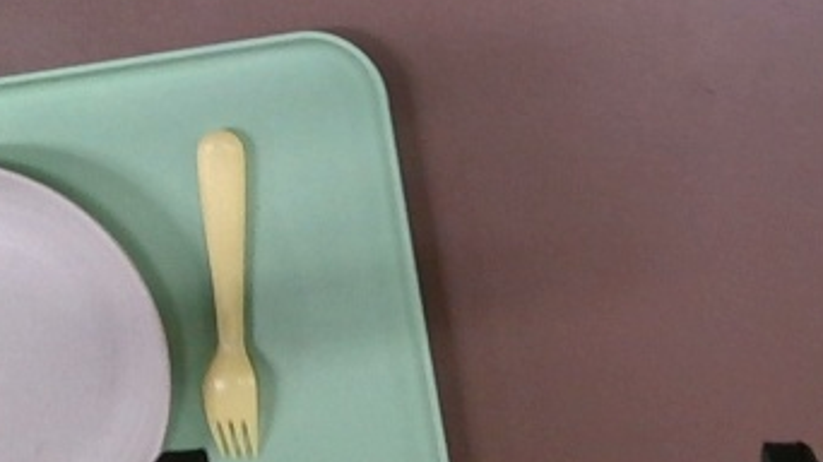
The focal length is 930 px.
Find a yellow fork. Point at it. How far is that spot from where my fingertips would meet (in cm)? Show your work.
Where the fingertips would meet: at (488, 458), depth: about 16.4 cm
Yellow fork: at (232, 398), depth: about 43.5 cm
Ahead = object depth - fingertip depth = 43.5 - 16.4 = 27.1 cm
Right of the fingertips: about -13.8 cm
Down from the fingertips: about 7.1 cm
Distance = sqrt(ahead^2 + right^2 + down^2) = sqrt(27.1^2 + (-13.8)^2 + 7.1^2) = 31.2 cm
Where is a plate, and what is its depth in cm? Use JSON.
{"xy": [39, 354], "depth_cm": 43.6}
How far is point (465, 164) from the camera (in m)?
0.428
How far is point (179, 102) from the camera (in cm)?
42.4
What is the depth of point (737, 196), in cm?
42.7
